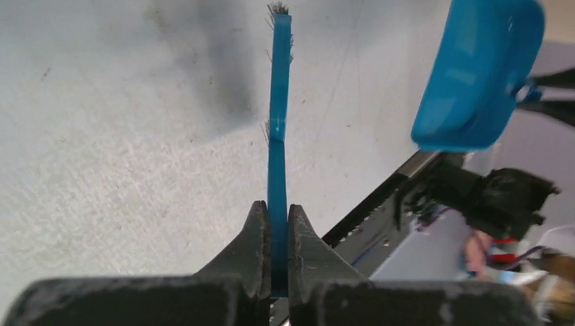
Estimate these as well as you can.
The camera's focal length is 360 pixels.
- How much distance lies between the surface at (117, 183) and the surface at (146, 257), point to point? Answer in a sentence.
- The straight-line distance between the surface at (117, 183) and the surface at (146, 257) is 2.5 in.
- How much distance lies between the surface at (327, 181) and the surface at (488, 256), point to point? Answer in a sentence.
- The straight-line distance between the surface at (327, 181) and the surface at (488, 256) is 30.8 in.
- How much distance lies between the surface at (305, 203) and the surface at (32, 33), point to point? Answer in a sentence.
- The straight-line distance between the surface at (305, 203) and the surface at (32, 33) is 10.1 in.
